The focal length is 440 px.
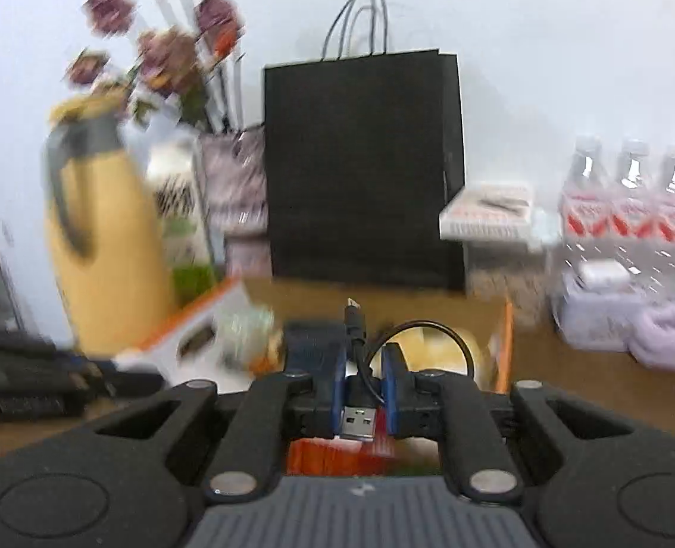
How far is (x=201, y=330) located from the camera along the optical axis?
47.4 cm

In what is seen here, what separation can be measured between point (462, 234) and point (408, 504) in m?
0.41

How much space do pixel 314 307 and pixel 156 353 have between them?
0.19m

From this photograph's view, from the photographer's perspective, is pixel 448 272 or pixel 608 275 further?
pixel 448 272

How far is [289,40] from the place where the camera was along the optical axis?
0.59 m

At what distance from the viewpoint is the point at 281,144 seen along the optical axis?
1.832ft

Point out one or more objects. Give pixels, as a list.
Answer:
- silver plug [356,422]
- short black USB cable [361,366]

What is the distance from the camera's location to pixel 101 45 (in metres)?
0.78

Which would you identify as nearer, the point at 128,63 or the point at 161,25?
the point at 161,25

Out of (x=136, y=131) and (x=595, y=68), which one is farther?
(x=136, y=131)

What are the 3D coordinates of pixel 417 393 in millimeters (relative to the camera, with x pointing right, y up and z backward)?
(18, -27, -97)

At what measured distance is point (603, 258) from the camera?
472 mm

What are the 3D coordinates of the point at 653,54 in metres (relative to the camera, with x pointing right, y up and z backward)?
(0.384, 0.265, -0.390)

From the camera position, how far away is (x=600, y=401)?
0.36 metres

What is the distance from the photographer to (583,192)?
48.0 centimetres

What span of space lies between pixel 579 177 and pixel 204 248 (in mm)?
536

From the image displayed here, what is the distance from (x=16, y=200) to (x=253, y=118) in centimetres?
111.7

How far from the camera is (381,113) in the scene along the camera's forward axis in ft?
1.57
